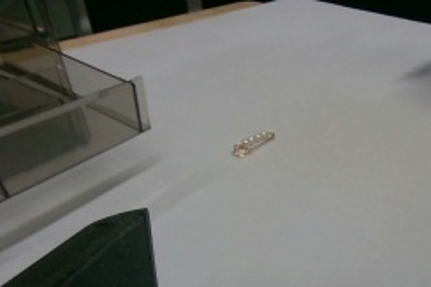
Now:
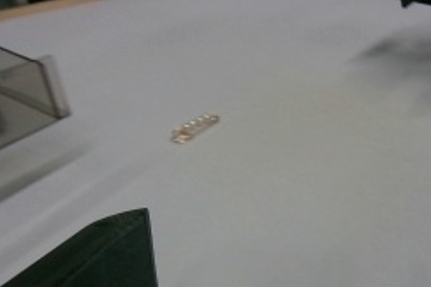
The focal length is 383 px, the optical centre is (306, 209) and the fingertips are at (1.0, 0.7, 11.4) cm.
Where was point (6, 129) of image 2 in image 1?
[89, 141]
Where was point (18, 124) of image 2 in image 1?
[103, 137]
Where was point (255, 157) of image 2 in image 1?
[308, 171]
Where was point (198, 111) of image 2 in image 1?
[256, 128]
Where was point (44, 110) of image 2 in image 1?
[131, 124]
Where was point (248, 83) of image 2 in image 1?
[301, 103]
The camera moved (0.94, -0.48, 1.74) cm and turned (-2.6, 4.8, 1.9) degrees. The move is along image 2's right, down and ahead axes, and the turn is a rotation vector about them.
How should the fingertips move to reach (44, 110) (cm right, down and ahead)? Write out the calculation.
Same point in image 1: (131, 124)
Lens distortion: small
With the camera's turn undone = (131, 124) rotated by (2.6, -4.8, -1.9) degrees = (85, 108)
Disparity in x = 85 - 44 = 41 px
Pixels from centre = 85 - 306 = -221 px
Depth = (focal length * move right - pixels from centre * move ahead) / disparity = (383 * 0.94 - (-221) * 1.74) / 41 = (360.02 - (-384.54)) / 41 = 744.56 / 41 = 18.2 cm
Right of the camera ≈ -12.6 cm
Down from the camera ≈ -4.8 cm
From the fingertips = (right, down, depth) - fingertips = (-12.6, -4.8, 18.2) - (1.0, 0.7, 11.4) = (-13.6, -5.5, 6.8) cm
Is that point where the fingertips would close? no
